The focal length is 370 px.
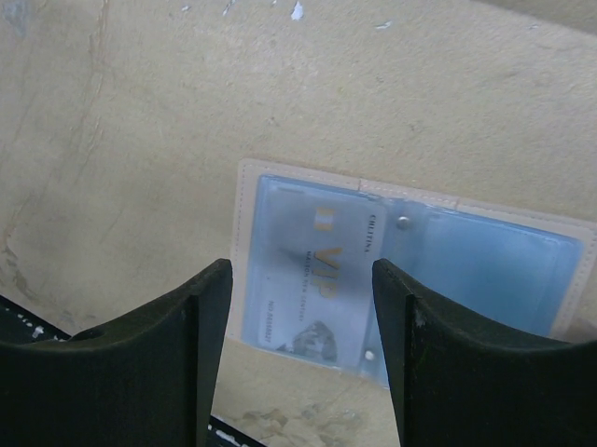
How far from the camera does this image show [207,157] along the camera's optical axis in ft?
0.600

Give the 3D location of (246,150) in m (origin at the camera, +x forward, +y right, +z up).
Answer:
(0.177, -0.028, 0.038)

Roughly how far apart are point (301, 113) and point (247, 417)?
0.183m

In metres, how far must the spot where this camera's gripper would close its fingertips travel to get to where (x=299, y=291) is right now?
0.043

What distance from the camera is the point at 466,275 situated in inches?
6.52

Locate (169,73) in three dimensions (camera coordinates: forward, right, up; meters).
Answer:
(0.175, -0.065, 0.075)

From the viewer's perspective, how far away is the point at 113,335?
0.073 metres

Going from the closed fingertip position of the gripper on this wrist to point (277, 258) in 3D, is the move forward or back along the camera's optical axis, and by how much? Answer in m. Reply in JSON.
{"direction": "forward", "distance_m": 0.038}

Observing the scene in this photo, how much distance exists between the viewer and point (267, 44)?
16.1 centimetres

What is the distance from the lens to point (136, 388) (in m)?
0.066

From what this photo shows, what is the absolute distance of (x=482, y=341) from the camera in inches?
2.70

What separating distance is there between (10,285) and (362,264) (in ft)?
0.782

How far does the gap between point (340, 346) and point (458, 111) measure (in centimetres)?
12.7

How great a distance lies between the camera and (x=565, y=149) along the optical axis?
0.471ft

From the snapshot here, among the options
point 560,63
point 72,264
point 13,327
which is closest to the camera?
point 560,63

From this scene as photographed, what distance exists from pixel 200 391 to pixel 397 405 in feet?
0.198

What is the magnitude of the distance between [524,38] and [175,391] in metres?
0.167

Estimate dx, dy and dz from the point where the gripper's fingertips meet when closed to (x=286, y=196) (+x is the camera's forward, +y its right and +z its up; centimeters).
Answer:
(2.8, -0.7, 3.1)

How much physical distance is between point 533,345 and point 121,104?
0.658ft

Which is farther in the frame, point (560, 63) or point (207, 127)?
point (207, 127)

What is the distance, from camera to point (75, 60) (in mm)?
186

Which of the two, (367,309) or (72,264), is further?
(72,264)

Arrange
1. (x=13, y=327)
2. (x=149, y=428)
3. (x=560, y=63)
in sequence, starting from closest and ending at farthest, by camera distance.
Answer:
(x=149, y=428)
(x=560, y=63)
(x=13, y=327)

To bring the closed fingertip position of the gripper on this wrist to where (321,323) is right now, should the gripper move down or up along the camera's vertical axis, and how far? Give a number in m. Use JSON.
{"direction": "down", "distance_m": 0.034}

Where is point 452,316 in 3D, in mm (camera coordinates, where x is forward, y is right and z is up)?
(88, 36, -21)

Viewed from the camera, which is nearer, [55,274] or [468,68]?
[468,68]

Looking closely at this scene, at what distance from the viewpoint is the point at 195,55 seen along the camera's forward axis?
6.69 inches
